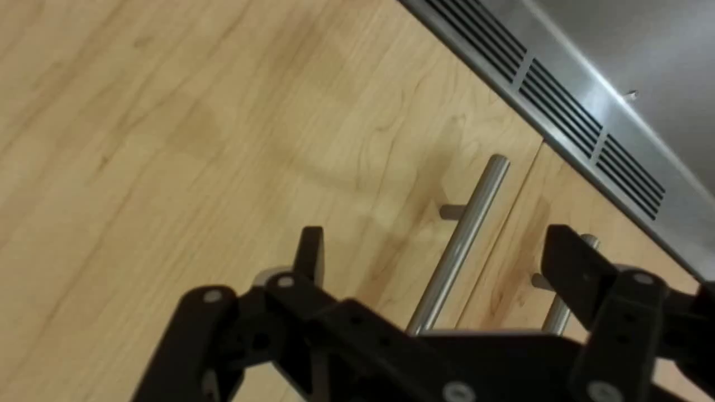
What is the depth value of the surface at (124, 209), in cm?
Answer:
18.1 centimeters
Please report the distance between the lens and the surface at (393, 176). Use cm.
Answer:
23.9 centimeters
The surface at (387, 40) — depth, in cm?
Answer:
23.9 centimeters
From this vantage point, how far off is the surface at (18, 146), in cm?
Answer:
16.6 centimeters
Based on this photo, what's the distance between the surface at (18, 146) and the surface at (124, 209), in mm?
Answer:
45 millimeters
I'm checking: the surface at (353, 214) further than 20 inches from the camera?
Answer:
no
